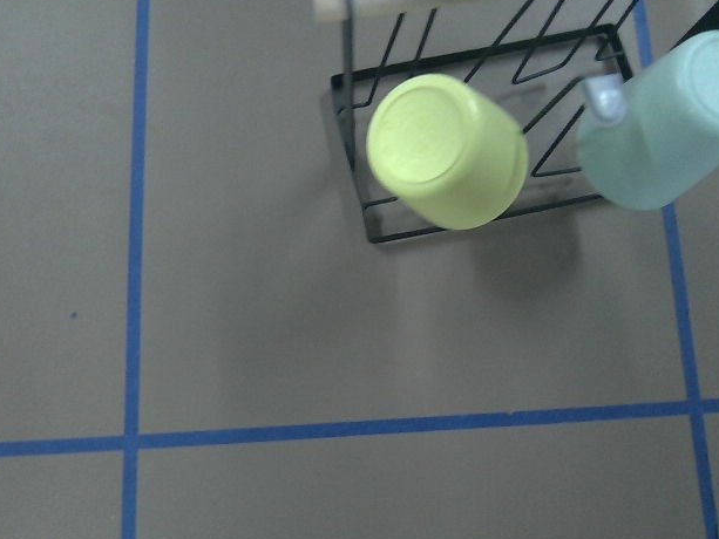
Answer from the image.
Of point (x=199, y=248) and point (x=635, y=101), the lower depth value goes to point (x=635, y=101).
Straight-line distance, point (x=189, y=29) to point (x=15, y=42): 0.141 metres.
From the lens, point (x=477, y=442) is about 0.387 metres away.
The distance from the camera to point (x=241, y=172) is 0.418 metres.
